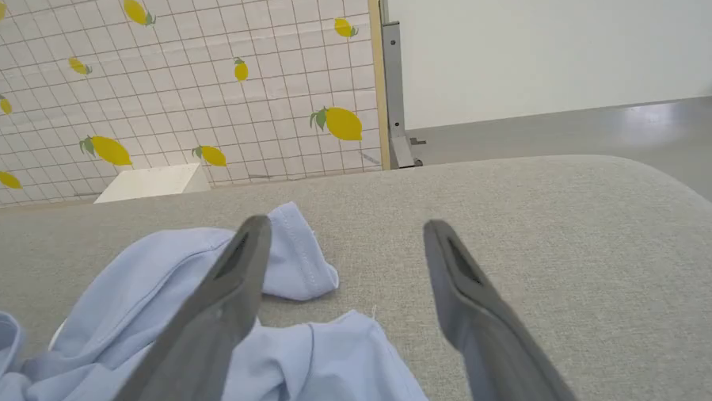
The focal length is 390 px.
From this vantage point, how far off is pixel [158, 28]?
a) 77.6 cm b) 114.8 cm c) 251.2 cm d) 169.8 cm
a) 77.6 cm
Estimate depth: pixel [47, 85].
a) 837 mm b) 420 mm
a) 837 mm
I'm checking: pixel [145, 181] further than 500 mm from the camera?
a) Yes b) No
a) Yes
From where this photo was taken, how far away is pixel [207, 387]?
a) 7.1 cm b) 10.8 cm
a) 7.1 cm
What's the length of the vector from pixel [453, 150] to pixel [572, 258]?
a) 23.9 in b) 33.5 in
b) 33.5 in
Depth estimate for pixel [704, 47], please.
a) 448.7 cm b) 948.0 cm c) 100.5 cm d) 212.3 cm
c) 100.5 cm
